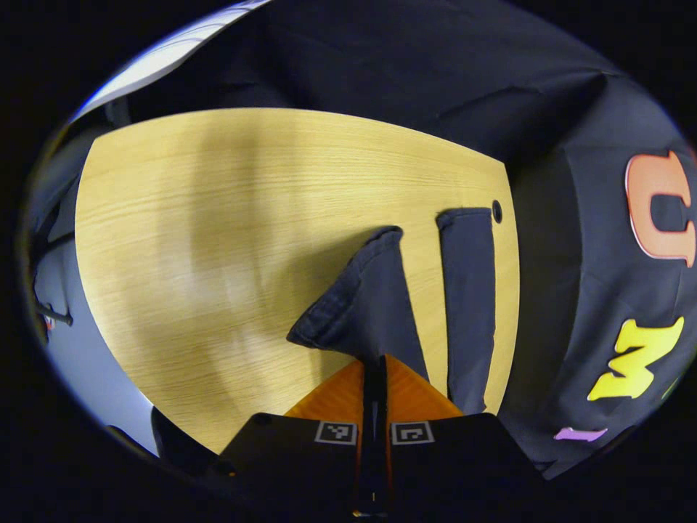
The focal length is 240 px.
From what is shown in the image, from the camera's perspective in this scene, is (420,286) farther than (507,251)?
No

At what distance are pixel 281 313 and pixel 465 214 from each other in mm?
280

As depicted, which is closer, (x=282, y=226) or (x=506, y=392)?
(x=282, y=226)

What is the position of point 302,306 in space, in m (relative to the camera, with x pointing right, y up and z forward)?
(-0.038, -0.040, 0.182)

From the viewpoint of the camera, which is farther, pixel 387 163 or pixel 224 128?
pixel 387 163

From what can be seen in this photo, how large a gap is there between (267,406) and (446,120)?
74.5 centimetres

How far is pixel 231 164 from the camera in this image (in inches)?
5.81

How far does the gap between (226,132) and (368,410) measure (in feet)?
0.737

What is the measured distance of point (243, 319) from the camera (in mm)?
156

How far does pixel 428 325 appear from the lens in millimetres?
271

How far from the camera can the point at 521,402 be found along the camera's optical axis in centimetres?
51.7

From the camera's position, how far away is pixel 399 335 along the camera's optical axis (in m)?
0.230

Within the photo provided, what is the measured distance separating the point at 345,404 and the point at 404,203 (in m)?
0.224

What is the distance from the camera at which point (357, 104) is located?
0.513m

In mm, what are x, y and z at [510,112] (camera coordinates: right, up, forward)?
(373, 427, 347)

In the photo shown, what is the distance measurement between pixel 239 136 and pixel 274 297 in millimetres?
149

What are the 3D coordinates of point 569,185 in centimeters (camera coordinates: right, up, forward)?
(46.7, 19.8, 30.3)

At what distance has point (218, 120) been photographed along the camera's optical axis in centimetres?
13.3

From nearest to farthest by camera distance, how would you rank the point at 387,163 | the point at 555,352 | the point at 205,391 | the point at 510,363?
the point at 205,391 → the point at 387,163 → the point at 555,352 → the point at 510,363

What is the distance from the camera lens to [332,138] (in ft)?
0.631

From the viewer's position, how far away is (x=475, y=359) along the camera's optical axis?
34.2 cm

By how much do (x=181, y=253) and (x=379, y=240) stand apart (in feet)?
0.551

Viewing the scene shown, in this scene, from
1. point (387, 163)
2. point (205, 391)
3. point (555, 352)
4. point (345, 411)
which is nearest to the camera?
point (345, 411)
